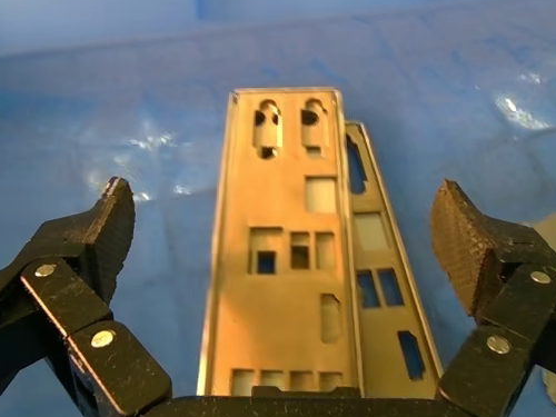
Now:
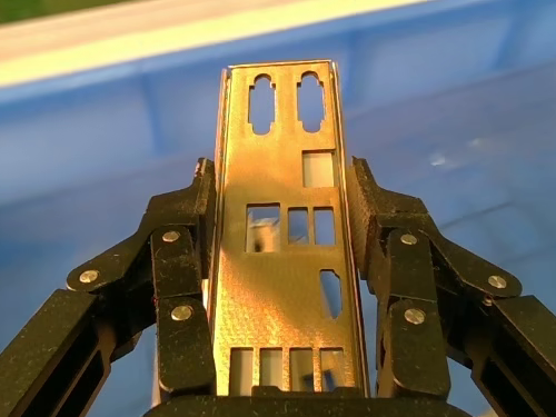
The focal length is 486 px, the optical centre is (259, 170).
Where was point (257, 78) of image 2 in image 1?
moved
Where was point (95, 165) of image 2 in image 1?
[123, 20]
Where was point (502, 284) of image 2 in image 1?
on the gripper
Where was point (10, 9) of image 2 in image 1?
out of view
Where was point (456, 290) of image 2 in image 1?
on the gripper
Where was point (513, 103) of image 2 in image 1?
out of view
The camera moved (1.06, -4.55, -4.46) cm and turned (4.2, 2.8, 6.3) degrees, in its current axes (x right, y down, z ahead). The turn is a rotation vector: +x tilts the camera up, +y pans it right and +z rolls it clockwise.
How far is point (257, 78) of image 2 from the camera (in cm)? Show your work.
Same point in image 1: it moved, so can't triangulate
Depth ≈ 18.8 cm
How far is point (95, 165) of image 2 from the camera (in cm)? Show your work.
Same point in image 1: (123, 20)
Lens distortion: small
Without the rotation = (123, 20) rotated by (-4.2, -2.8, -6.3) degrees = (86, 73)
Disparity in y = 73 - 165 = -92 px
Pixels from centre = 73 - 170 = -97 px
Depth = (focal length * move down - pixels from centre * move ahead) / disparity = (486 * (-4.55) - (-97) * (-4.46)) / (-92) = (-2211.3 - 432.62) / (-92) = -2643.92 / (-92) = 28.7 cm
